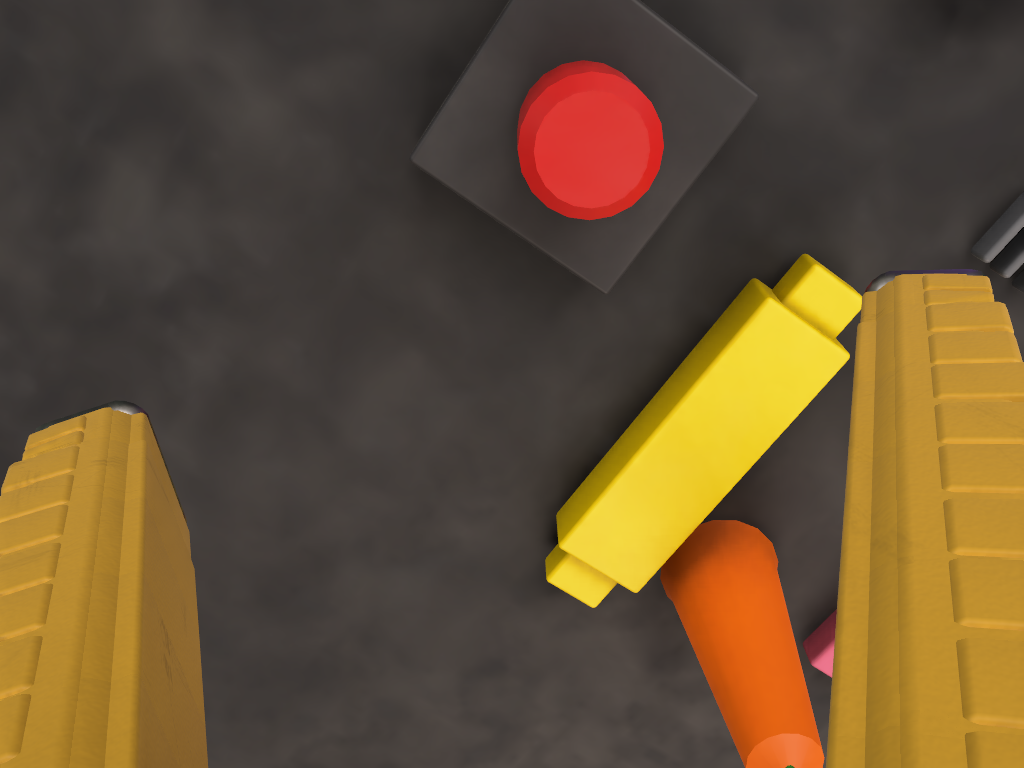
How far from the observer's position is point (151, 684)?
99mm

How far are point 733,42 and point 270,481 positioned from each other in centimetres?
27.0

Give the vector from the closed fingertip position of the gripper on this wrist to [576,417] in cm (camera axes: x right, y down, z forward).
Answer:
(2.9, 1.0, 25.1)

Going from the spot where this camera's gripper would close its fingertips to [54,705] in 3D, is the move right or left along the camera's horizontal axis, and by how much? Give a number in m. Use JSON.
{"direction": "left", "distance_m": 0.042}

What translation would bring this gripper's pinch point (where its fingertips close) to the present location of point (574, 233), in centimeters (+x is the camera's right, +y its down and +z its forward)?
(2.4, -6.0, 18.2)

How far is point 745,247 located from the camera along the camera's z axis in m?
0.389

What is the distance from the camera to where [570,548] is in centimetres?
41.4

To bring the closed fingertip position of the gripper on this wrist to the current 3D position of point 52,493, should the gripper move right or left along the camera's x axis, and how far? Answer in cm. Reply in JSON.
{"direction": "left", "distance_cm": 6.3}

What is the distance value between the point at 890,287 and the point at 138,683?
0.120m

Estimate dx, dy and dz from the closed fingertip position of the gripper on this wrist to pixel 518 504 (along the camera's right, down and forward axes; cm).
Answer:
(0.4, 5.1, 26.9)

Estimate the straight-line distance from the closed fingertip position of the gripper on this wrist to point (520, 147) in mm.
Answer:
152

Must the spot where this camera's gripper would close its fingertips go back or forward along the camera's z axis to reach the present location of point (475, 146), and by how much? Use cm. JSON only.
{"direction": "forward", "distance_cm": 17.0}

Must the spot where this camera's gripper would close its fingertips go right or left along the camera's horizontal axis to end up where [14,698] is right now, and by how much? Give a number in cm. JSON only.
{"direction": "left", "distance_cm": 4.7}

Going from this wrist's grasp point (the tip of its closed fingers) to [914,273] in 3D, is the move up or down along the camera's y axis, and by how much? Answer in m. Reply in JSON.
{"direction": "up", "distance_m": 0.022}

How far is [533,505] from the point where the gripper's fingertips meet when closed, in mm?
274

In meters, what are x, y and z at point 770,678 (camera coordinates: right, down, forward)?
(0.097, 0.111, 0.358)

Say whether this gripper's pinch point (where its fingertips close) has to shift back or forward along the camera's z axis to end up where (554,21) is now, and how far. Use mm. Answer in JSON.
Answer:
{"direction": "forward", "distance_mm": 153}

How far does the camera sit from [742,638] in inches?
14.87

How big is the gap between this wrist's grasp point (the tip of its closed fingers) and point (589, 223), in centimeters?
19.4

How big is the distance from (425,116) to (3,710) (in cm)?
31.0
